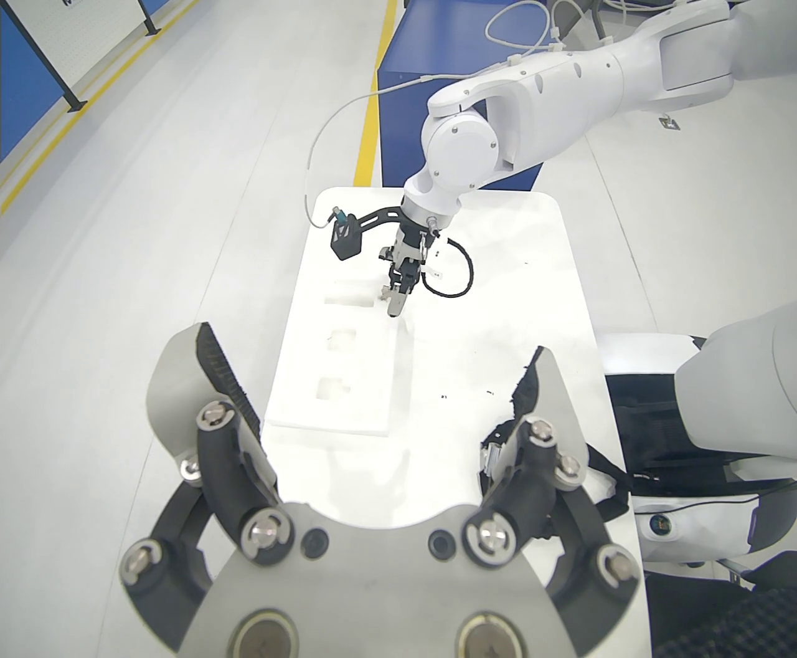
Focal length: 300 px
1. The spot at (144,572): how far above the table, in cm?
~43.9 centimetres
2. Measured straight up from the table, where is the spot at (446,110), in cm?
~34.2 centimetres
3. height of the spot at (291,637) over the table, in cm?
~44.8 centimetres
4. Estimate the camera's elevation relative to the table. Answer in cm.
~51.2 centimetres
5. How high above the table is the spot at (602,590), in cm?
~43.6 centimetres
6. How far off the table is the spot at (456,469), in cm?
~0.0 centimetres
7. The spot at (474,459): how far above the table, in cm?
~0.0 centimetres
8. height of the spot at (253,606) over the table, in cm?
~44.6 centimetres
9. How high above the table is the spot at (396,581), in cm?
~44.3 centimetres
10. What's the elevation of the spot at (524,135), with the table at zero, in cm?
~32.3 centimetres
